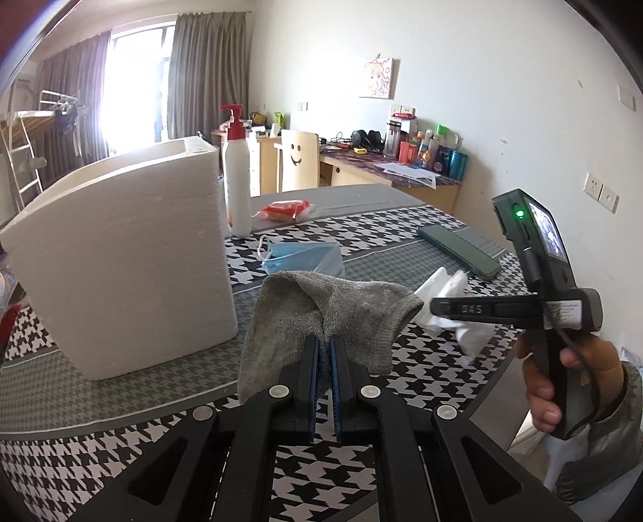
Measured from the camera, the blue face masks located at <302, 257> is 27 cm away.
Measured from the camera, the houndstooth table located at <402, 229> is 44 cm away.
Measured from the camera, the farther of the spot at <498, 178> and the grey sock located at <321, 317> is the spot at <498, 178>.
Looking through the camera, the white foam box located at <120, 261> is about 11 cm away.
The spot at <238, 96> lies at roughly 270 cm from the camera.
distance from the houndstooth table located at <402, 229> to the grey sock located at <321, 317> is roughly 36 cm
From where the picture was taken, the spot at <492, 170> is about 89 cm away.
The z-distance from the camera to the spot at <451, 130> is 98 cm.
